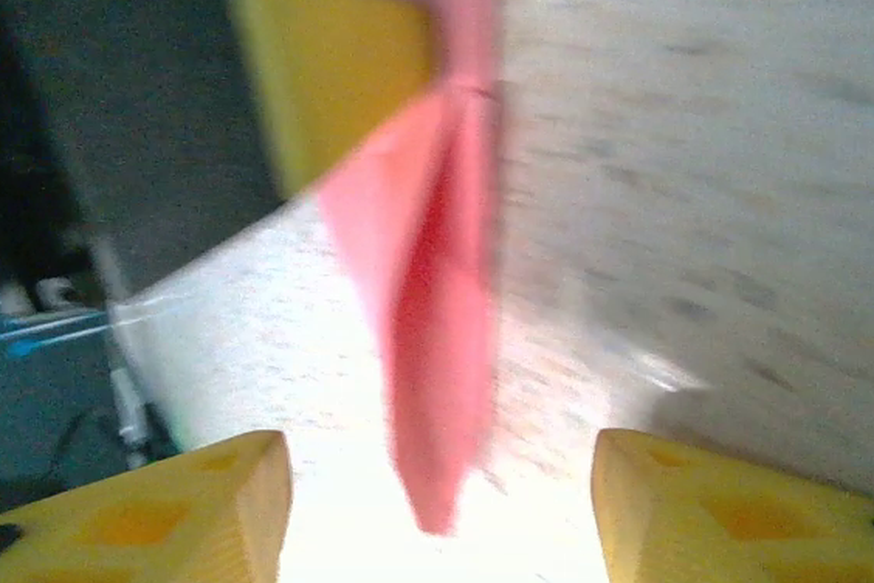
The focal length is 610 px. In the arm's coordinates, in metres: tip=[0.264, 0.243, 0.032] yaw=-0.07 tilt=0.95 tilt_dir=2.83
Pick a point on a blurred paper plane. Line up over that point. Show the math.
Blurred paper plane: pixel (437, 324)
Spot straight below the gripper: (559, 407)
Error right in the picture ≈ -0.030 m
Error up in the picture ≈ 0.008 m
Picture right, in the arm's axes = (cos(yaw), sin(yaw)) = (cos(-0.07), sin(-0.07)) = (0.998, -0.070)
Picture up, in the arm's axes = (-sin(yaw), cos(yaw)) = (0.070, 0.998)
Move = error right × picture right + error up × picture up = -0.030 × (0.998, -0.070) + 0.008 × (0.070, 0.998) = (-0.029, 0.010) m
New position = tip + move = (0.264, 0.243) + (-0.029, 0.010) = (0.235, 0.253) m
Length of the move = √((-0.029)² + 0.010²) = 0.031 m
Lined up already (within 0.02 m)? 0.031 ≥ 0.02, so no
